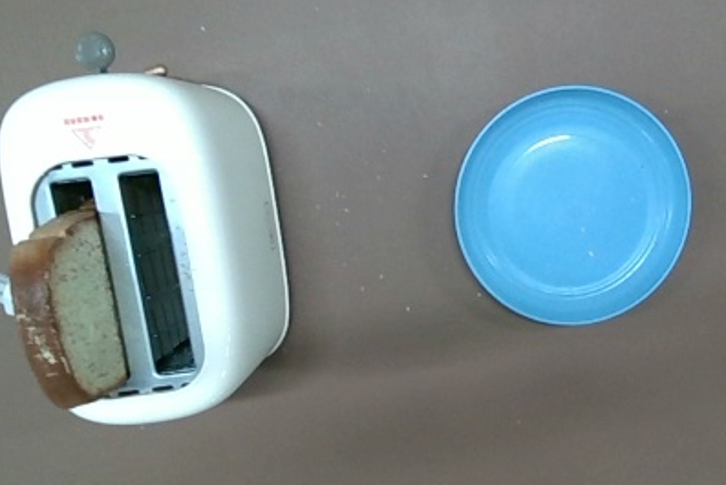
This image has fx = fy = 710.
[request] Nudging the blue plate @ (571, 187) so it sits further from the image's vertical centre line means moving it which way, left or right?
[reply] right
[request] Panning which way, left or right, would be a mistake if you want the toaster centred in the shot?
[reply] right
